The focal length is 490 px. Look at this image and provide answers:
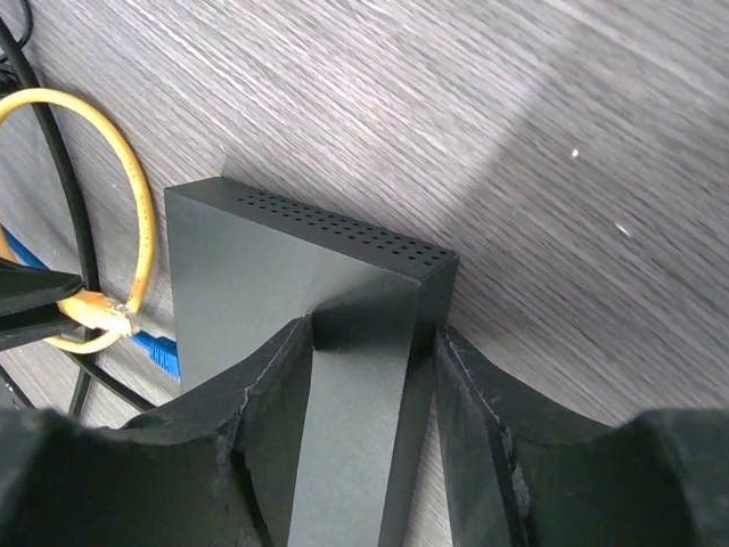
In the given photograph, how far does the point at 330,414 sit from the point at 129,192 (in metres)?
0.142

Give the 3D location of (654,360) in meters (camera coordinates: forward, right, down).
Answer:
(0.123, 0.074, 0.022)

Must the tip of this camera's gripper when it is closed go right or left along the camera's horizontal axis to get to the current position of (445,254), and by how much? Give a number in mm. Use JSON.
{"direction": "right", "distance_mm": 21}

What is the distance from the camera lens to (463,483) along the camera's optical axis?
9.1 centimetres

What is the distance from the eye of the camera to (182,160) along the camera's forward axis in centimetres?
19.7

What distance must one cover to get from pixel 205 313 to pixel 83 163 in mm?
117

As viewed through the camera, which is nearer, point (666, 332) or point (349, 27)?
point (666, 332)

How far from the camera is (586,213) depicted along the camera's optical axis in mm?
121

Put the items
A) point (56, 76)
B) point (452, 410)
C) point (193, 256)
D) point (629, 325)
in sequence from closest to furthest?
point (452, 410), point (629, 325), point (193, 256), point (56, 76)

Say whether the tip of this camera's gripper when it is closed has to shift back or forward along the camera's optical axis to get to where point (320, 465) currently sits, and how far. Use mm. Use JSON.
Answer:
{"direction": "forward", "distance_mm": 19}

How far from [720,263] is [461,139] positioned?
0.069 m

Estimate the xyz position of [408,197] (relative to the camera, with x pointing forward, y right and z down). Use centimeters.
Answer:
(14.7, 1.3, -2.3)

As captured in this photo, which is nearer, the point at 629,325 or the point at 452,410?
the point at 452,410

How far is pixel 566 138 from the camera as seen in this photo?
0.386 ft

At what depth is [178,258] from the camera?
17.7cm

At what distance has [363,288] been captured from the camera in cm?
13.5

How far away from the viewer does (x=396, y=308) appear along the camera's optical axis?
131 millimetres

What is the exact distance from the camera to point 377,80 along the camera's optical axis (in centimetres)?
14.0

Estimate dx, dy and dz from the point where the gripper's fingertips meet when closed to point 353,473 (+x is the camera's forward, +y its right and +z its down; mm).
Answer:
(11, -6, 48)

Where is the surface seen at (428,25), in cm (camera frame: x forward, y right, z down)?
(12.7, 1.7, -6.4)

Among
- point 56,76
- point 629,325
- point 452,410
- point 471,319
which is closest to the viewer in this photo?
point 452,410

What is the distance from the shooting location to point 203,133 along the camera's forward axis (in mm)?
186

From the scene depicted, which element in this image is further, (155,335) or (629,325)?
(155,335)

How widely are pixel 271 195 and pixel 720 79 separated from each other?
0.130m

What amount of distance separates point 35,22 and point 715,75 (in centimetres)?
26.0

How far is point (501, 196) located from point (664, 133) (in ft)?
0.132

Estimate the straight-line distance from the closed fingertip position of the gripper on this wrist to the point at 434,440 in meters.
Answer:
0.053
